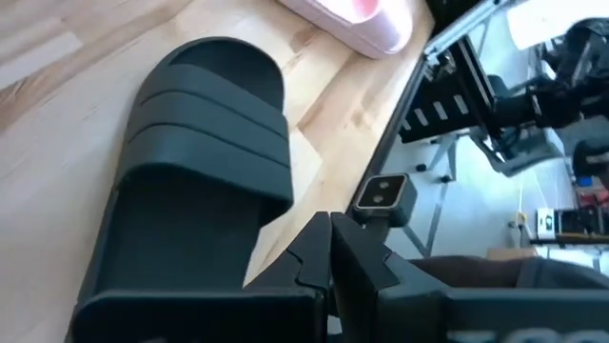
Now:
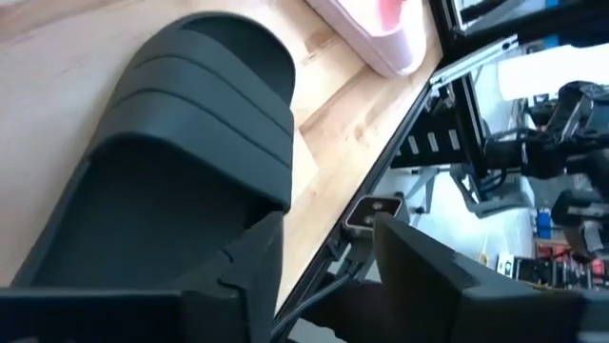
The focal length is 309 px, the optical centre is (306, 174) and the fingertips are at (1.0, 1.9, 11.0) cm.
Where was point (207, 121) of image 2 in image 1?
[208, 141]
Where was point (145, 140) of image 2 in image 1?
[160, 167]
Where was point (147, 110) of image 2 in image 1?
[157, 142]
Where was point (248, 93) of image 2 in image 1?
[239, 108]
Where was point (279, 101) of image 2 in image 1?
[270, 109]
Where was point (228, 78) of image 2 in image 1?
[219, 99]
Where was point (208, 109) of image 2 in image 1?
[207, 131]
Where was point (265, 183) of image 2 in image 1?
[268, 185]
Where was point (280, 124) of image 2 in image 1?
[274, 130]
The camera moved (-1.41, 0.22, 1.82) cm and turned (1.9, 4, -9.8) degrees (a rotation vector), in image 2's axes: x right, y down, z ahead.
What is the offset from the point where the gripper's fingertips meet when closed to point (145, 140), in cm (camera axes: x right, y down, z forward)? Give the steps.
Match in image 1: (160, 167)
Lens distortion: small
Corrected for the turn = (160, 167) rotated by (-1.9, -4, 9.8) degrees = (136, 150)
Disparity in y = 150 − 140 = 10 px
Pixels from centre = 150 − 174 = -24 px
Depth = (focal length × move down − pixels from centre × move ahead) / disparity = (309 × 0.22 − (-24) × 1.82) / 10 = (67.98 − (-43.68)) / 10 = 111.66 / 10 = 11.2 cm
Right of the camera = (x − centre x) × depth / focal length = (145 − 306) × 11.2 / 309 = -5.8 cm
Down from the camera = (y − centre y) × depth / focal length = (140 − 174) × 11.2 / 309 = -1.2 cm
Offset = (right, down, depth) − fingertips = (-5.8, -1.2, 11.2) − (1.0, 1.9, 11.0) = (-6.8, -3.1, 0.2) cm
Would closing now pinch that exact spot? no
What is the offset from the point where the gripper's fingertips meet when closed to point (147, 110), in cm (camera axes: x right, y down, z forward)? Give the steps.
Match in image 1: (157, 142)
Lens distortion: small
Corrected for the turn = (157, 142) rotated by (-1.9, -4, 9.8) degrees = (137, 124)
Disparity in y = 124 − 110 = 14 px
Pixels from centre = 124 − 174 = -50 px
Depth = (focal length × move down − pixels from centre × move ahead) / disparity = (309 × 0.22 − (-50) × 1.82) / 14 = (67.98 − (-91)) / 14 = 158.98 / 14 = 11.4 cm
Right of the camera = (x − centre x) × depth / focal length = (147 − 306) × 11.4 / 309 = -5.9 cm
Down from the camera = (y − centre y) × depth / focal length = (110 − 174) × 11.4 / 309 = -2.4 cm
Offset = (right, down, depth) − fingertips = (-5.9, -2.4, 11.4) − (1.0, 1.9, 11.0) = (-6.9, -4.3, 0.4) cm
Would closing now pinch that exact spot? no
